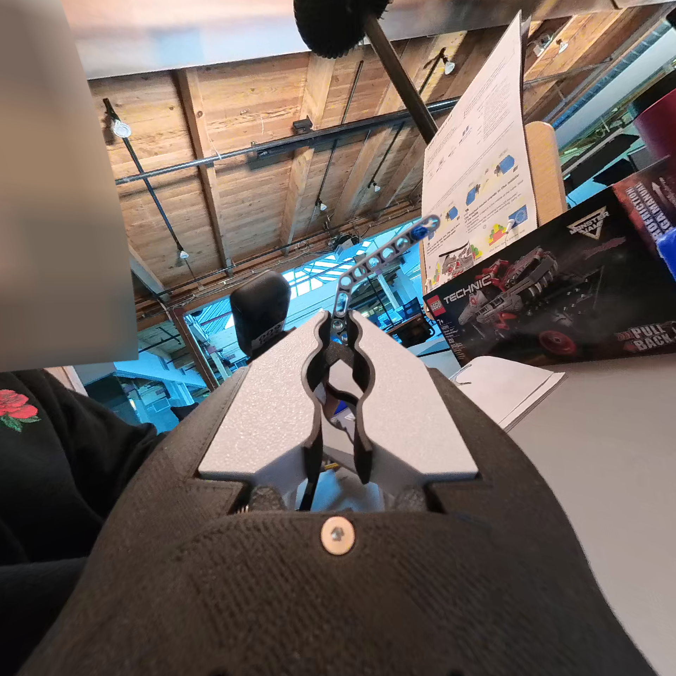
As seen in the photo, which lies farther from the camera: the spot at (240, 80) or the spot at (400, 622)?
spot at (240, 80)
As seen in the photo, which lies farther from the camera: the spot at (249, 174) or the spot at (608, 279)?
spot at (249, 174)
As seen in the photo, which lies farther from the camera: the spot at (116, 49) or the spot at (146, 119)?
spot at (146, 119)
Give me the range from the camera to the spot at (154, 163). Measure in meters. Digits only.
2.92
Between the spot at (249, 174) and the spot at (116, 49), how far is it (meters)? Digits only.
2.68
